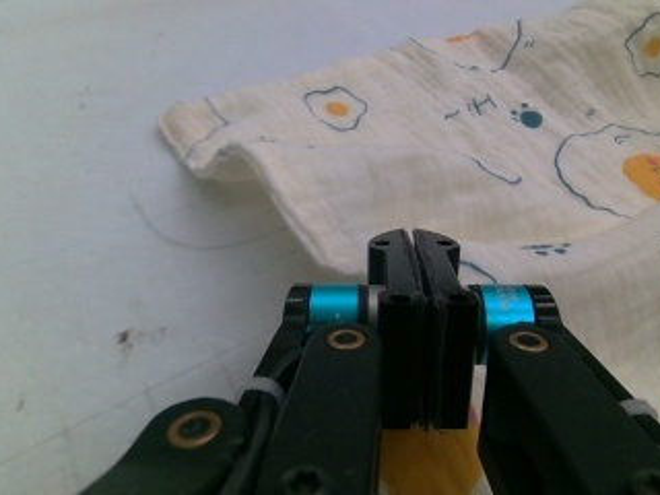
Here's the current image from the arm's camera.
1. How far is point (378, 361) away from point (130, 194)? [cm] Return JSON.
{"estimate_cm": 13}
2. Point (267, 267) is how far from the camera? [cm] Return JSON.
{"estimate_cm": 15}
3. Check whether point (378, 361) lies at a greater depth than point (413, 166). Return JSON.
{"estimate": false}
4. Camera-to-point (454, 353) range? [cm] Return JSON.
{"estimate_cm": 8}
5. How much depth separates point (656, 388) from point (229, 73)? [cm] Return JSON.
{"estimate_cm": 9}
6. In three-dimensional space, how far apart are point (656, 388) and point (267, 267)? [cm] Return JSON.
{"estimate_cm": 12}
